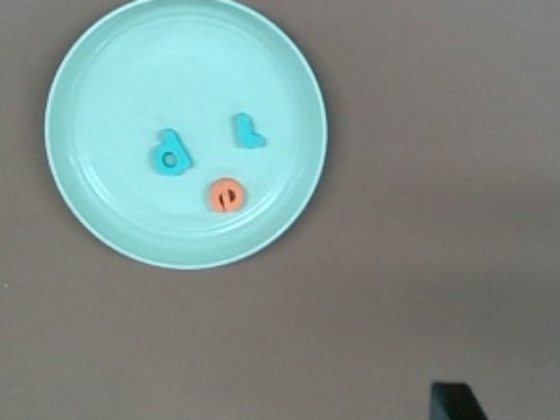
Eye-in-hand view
Q: The mint-green plate — how wide is it in reality? Measure in m.
A: around 0.198 meters
